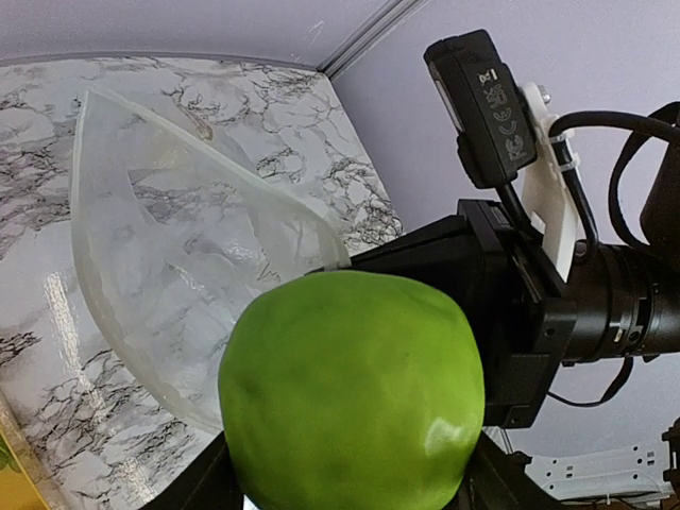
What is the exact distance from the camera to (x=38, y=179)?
0.255m

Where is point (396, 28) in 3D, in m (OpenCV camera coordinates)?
(0.093, -0.432, 0.563)

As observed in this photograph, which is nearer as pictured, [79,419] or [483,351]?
[483,351]

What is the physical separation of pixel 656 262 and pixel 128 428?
0.387 m

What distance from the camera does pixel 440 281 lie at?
0.436 ft

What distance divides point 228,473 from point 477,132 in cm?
12.3

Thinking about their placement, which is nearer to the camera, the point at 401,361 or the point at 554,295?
the point at 401,361

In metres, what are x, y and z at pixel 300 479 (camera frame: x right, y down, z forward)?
(-0.011, 0.049, 0.071)

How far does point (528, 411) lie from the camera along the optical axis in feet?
0.386

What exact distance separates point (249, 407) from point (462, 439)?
0.051 metres

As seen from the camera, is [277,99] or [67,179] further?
[277,99]

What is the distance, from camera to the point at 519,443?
62.7 cm

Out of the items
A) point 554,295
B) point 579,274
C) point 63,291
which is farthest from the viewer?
point 63,291

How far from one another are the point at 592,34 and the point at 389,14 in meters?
0.351

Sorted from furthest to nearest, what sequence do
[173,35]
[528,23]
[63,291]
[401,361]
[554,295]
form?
1. [528,23]
2. [173,35]
3. [63,291]
4. [554,295]
5. [401,361]

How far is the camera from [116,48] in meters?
0.353

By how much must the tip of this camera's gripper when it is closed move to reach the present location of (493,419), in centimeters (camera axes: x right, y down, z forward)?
(5.7, 0.9, 3.2)

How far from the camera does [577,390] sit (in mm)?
529

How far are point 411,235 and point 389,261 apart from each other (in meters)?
0.020

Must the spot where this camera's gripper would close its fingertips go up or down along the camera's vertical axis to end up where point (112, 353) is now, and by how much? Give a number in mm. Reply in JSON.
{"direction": "down", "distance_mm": 28}

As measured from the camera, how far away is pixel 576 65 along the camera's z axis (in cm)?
40.1

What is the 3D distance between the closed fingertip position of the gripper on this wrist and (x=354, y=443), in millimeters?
27

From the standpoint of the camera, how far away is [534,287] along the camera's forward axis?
0.365 feet

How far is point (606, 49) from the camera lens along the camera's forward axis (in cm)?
36.3

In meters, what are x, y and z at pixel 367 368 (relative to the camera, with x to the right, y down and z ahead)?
(0.004, 0.022, 0.074)

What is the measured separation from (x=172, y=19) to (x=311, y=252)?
44.5 cm

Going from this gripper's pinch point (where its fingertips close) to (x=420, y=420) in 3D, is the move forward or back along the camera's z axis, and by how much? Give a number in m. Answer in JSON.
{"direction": "back", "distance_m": 0.022}
